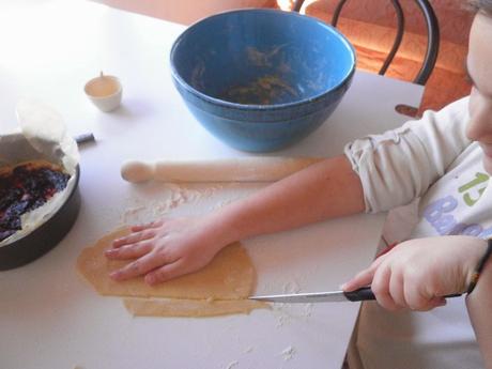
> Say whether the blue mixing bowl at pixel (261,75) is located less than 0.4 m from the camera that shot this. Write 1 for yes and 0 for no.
0
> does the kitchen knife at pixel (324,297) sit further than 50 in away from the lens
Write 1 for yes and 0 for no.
0
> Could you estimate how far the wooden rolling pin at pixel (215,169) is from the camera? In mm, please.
862 mm
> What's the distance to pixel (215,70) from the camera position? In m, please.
0.997 m
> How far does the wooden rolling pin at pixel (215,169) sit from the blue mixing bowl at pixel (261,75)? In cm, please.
24.1 cm
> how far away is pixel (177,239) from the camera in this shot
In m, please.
0.785 m
